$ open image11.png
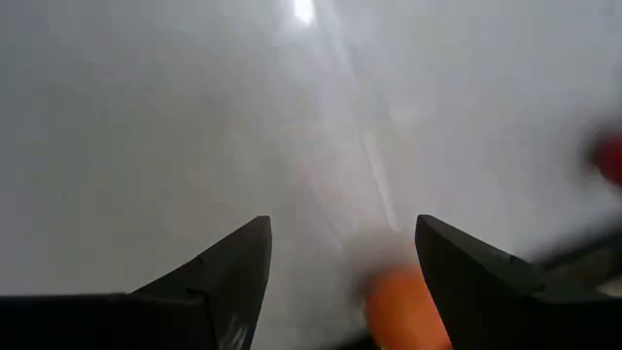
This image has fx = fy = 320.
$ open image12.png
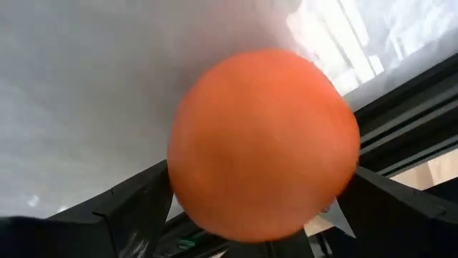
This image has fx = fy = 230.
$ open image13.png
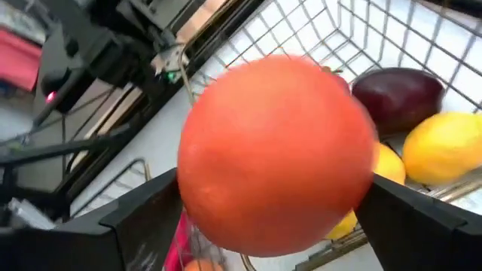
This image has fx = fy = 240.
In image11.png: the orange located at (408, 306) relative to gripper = 0.069 meters right / 0.134 meters down / 0.107 meters forward
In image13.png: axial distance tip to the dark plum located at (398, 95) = 0.111 meters
